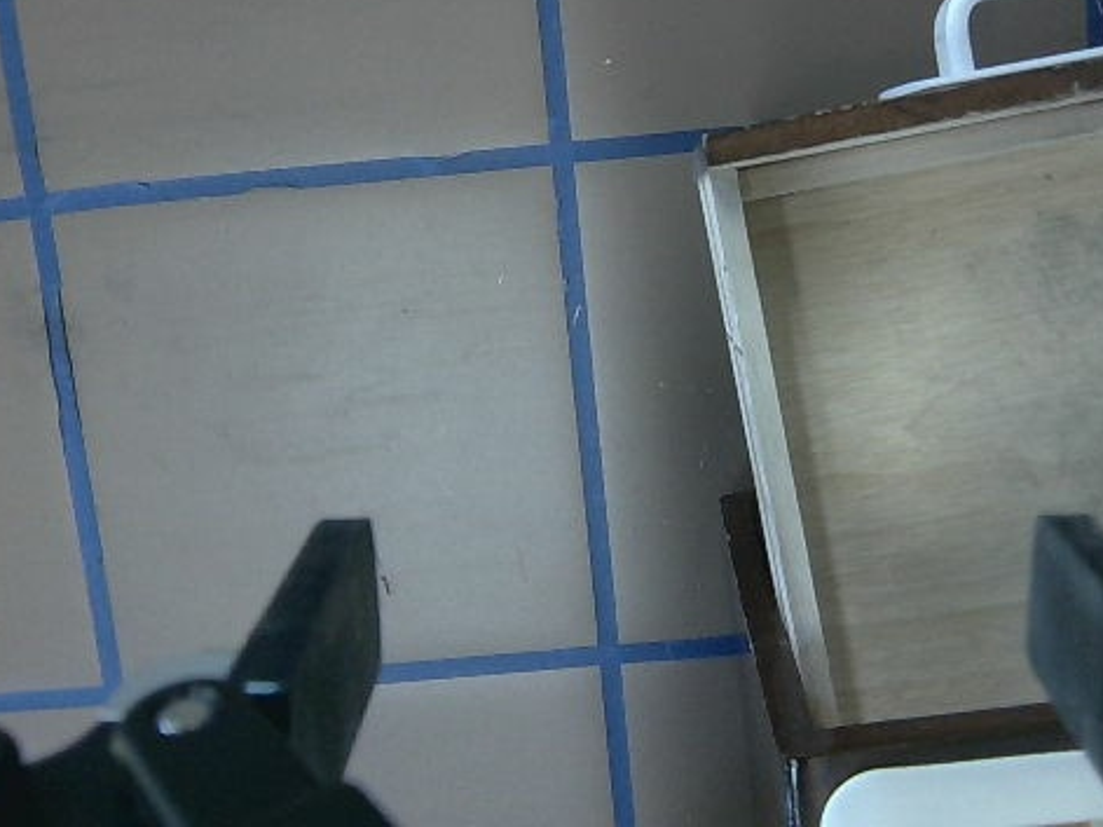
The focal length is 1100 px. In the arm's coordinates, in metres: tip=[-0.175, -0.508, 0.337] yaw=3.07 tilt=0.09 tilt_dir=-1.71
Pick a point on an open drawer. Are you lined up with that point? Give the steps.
Open drawer: pixel (1029, 408)
Spot straight below the gripper: (664, 258)
Error right in the image ≈ 0.122 m
Error up in the image ≈ -0.039 m
Image right, in the arm's axes = (cos(yaw), sin(yaw)) = (cos(3.07), sin(3.07)) = (-0.997, 0.072)
Image up, in the arm's axes = (-sin(yaw), cos(yaw)) = (-0.072, -0.997)
Move = error right · image right + error up · image up = 0.122 · (-0.997, 0.072) + (-0.039) · (-0.072, -0.997) = (-0.119, 0.048) m
Goal = tip + move = (-0.175, -0.508) + (-0.119, 0.048) = (-0.294, -0.460) m
Distance to move = √((-0.119)² + 0.048²) = 0.128 m
Lined up (within 0.02 m)? 0.128 ≥ 0.02, so no
